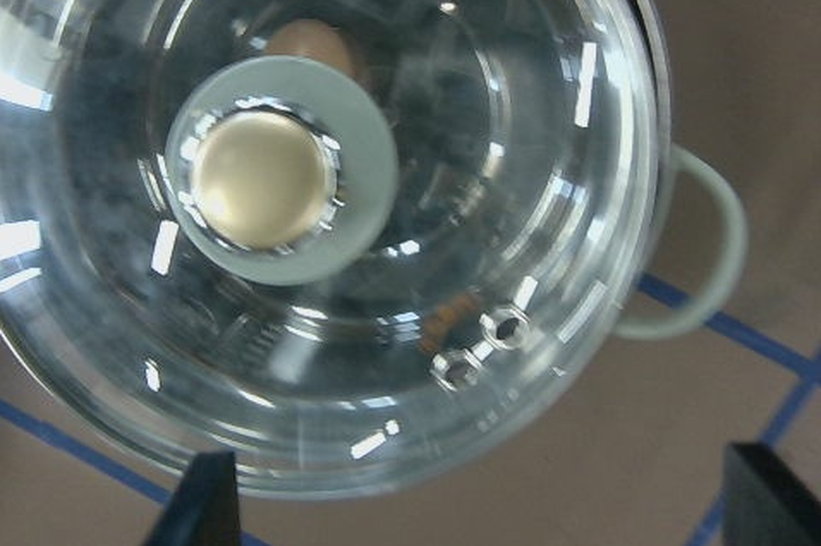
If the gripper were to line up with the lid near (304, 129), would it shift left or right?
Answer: The lid near (304, 129)? left.
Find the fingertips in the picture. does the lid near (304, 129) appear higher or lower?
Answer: The lid near (304, 129) is higher in the picture.
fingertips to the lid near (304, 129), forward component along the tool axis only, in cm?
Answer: Estimated 6.7cm.
